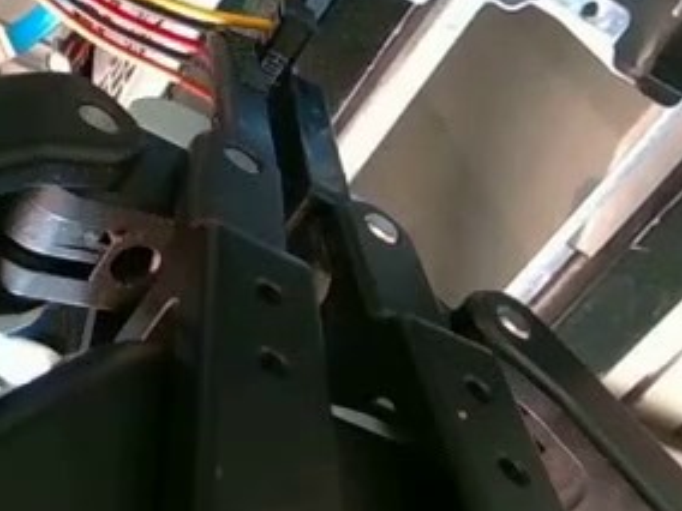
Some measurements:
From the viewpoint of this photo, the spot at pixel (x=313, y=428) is 3 inches away.
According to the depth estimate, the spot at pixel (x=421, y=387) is 4 inches from the camera.
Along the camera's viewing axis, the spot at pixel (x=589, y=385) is 5 inches out.
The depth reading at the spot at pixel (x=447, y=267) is 10 inches.
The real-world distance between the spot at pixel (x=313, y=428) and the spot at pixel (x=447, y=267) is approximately 7 inches.
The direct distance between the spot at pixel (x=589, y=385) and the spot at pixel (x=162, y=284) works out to 2 inches.
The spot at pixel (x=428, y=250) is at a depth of 10 inches.
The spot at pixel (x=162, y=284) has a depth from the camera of 4 inches.
